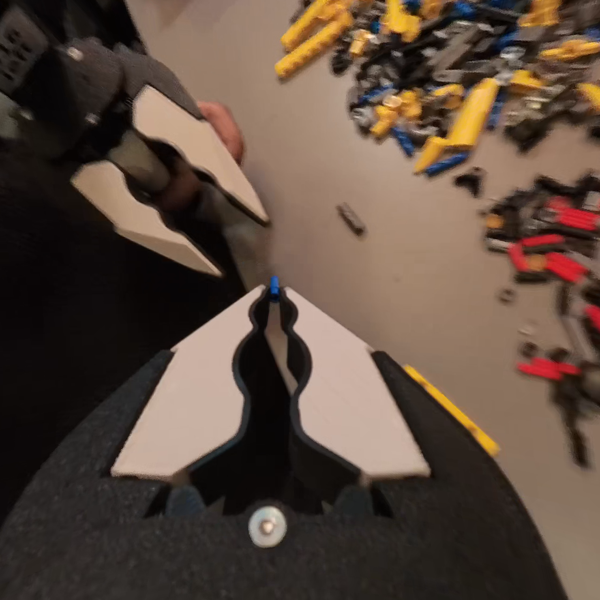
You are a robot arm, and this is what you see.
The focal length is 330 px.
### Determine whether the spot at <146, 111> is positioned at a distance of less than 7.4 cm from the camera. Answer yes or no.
No

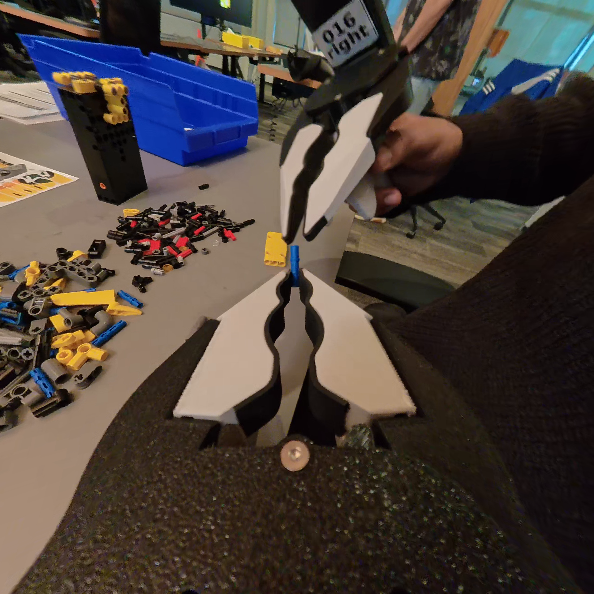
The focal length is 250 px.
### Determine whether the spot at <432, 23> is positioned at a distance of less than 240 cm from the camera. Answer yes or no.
Yes

